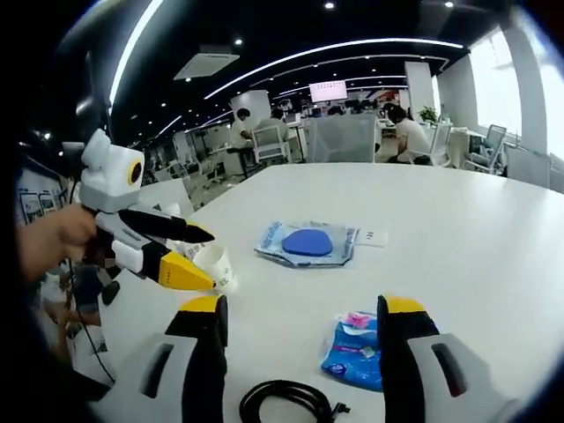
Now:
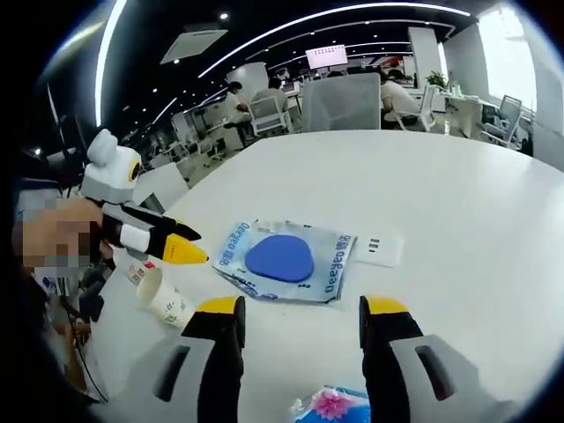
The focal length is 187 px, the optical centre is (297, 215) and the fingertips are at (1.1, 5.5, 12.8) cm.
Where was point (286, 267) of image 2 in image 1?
[313, 247]
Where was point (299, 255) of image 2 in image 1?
[321, 240]
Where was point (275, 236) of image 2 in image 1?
[303, 230]
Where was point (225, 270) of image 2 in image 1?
[267, 251]
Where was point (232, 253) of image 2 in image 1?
[270, 240]
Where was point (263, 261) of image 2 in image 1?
[296, 244]
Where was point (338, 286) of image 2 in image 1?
[350, 253]
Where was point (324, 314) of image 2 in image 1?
[341, 273]
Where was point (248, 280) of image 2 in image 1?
[286, 256]
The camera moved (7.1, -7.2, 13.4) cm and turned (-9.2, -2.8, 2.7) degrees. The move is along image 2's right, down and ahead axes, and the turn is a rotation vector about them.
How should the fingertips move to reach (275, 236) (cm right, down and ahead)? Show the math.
In image 1: (303, 230)
Lens distortion: small
With the camera's turn undone = (303, 230) rotated by (9.2, 2.8, -2.7) degrees = (312, 199)
Disparity in x = 312 - 275 = 37 px
Pixels from centre = 312 - 297 = 15 px
Depth = (focal length * move right - pixels from centre * move ahead) / disparity = (187 * 7.1 - 15 * 13.4) / 37 = (1327.7 - 201) / 37 = 1126.7 / 37 = 30.5 cm
Right of the camera = (x - centre x) * depth / focal length = (275 - 297) * 30.5 / 187 = -3.6 cm
Down from the camera = (y - centre y) * depth / focal length = (236 - 215) * 30.5 / 187 = 3.4 cm
Offset = (right, down, depth) - fingertips = (-3.6, 3.4, 30.5) - (1.1, 5.5, 12.8) = (-4.7, -2.1, 17.7) cm
Between the fingers? no
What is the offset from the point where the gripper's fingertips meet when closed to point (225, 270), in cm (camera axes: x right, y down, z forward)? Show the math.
In image 1: (267, 251)
Lens distortion: too large to triangulate
Depth ~ 27.9 cm
Right of the camera ~ -11.7 cm
Down from the camera ~ 9.0 cm
Offset = (right, down, depth) - fingertips = (-11.7, 9.0, 27.9) - (1.1, 5.5, 12.8) = (-12.8, 3.5, 15.1) cm
Between the fingers? no
